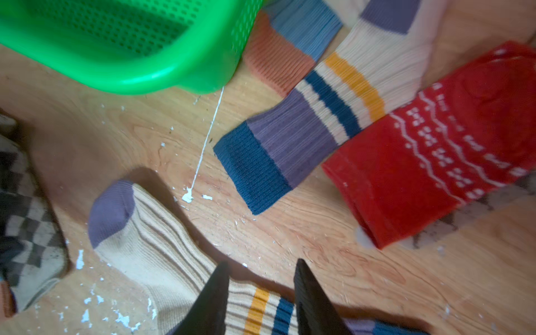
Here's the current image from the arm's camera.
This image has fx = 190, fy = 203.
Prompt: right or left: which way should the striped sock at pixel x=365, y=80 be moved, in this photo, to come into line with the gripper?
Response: Left

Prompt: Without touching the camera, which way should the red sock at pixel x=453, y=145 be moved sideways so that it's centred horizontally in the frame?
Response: Left

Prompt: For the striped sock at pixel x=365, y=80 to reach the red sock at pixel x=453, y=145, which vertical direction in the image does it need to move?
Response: Down

